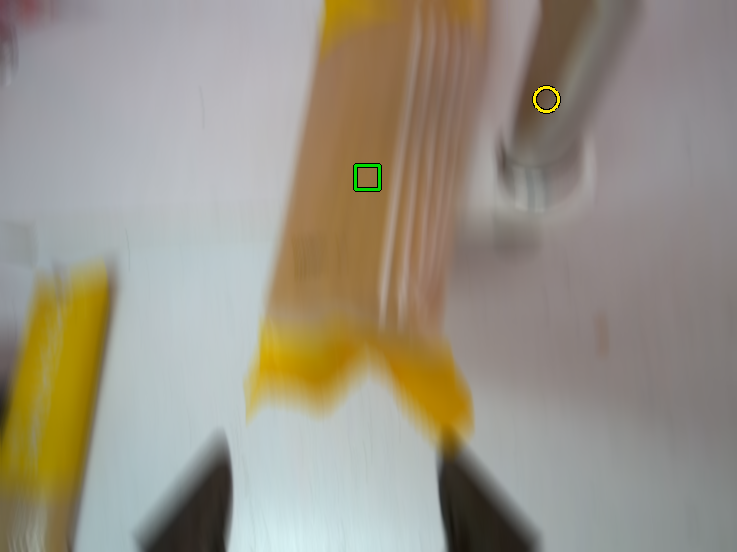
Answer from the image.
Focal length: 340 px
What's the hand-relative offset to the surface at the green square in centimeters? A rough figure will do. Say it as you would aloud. Two centimetres to the right / six centimetres up / six centimetres forward
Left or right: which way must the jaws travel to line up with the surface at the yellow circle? Right
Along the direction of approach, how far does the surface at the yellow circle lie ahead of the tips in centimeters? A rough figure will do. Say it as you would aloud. Five centimetres
